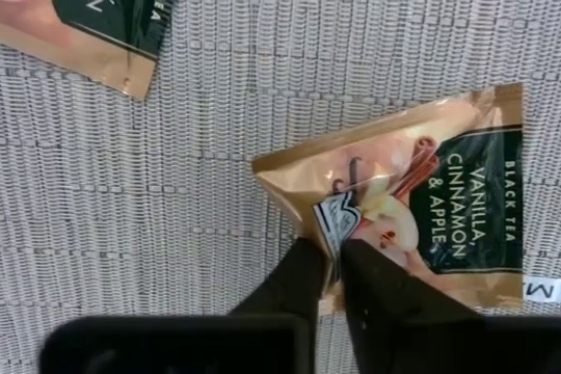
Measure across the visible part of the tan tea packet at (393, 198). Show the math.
Actual size ≈ 7.1 cm
Opposite edges: (279, 203), (521, 194)
Size in pixels = √((521 - 279)² + (203 - 194)²) = 242 px
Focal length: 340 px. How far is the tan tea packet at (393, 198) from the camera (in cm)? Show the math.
Distance = focal length × actual size / size in pixels = 340 × 7.1 / 242 = 10.0 cm
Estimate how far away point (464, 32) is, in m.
0.098
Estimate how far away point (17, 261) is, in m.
0.117
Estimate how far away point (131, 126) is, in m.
0.105
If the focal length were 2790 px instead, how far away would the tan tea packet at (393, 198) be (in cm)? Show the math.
Distance = focal length × actual size / size in pixels = 2790 × 7.1 / 242 = 81.9 cm
